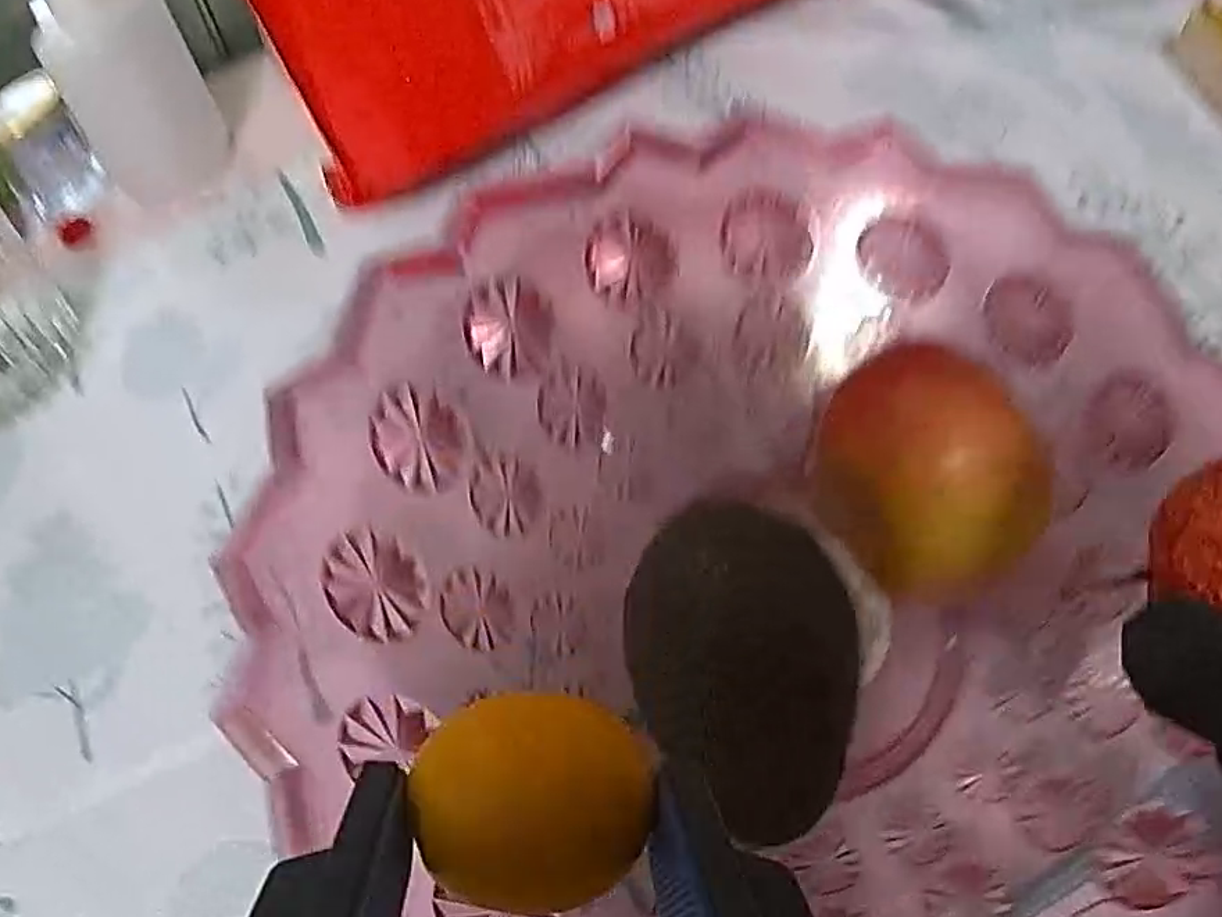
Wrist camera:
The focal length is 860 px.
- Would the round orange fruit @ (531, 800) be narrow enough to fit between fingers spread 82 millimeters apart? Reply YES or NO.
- YES
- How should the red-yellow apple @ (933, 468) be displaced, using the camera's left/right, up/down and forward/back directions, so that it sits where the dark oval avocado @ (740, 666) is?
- 49 millimeters left, 44 millimeters down, 3 millimeters back
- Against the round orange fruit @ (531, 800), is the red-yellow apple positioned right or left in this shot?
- right
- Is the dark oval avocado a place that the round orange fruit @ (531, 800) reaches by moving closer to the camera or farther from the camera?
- farther
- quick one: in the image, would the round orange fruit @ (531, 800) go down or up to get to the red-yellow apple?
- up
